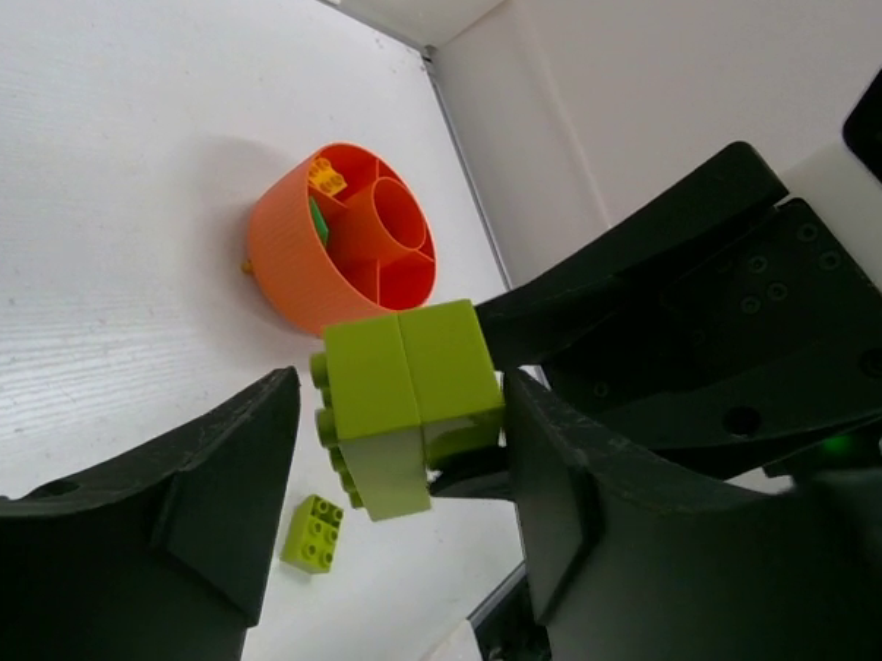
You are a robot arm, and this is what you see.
> Relative to the hand, does the green brick at column 318, row 518 fall on the left or right?
left
> Depth estimate for the green brick at column 318, row 518, please. Measure in cm.
42.6
